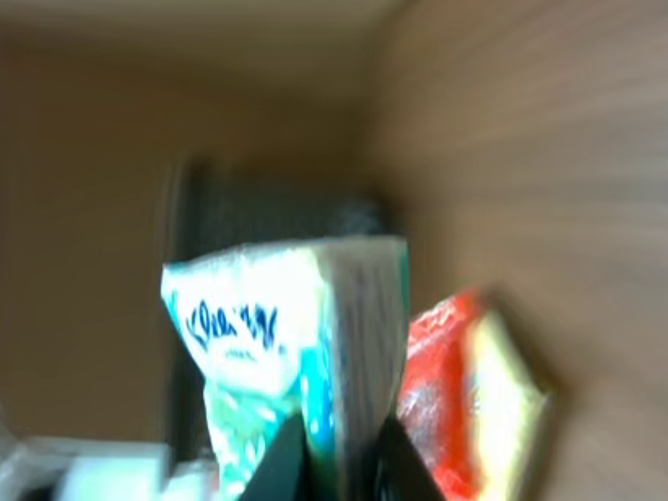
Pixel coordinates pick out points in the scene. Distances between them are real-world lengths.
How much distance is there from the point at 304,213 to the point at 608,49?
0.398 meters

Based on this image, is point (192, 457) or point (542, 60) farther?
point (192, 457)

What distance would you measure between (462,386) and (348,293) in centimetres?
32.8

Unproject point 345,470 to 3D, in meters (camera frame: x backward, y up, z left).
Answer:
(-0.079, -0.033, -0.002)

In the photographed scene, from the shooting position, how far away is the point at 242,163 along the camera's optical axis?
2.706ft

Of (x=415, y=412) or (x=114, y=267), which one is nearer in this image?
(x=415, y=412)

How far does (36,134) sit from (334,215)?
1.396ft

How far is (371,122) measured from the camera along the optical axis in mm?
802

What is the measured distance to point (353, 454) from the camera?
0.264 ft

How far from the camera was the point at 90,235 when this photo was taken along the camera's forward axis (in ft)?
2.479

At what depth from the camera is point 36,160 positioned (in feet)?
2.375

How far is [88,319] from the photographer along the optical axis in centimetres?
76.1

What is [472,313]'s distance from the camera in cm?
41.7

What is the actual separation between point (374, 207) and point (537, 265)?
1.254 ft

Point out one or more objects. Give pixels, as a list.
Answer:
- packet [268,347]

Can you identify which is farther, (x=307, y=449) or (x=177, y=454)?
(x=177, y=454)

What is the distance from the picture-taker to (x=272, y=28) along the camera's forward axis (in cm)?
75.2

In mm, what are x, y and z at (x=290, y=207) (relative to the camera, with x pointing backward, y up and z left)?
(-639, 52, 52)
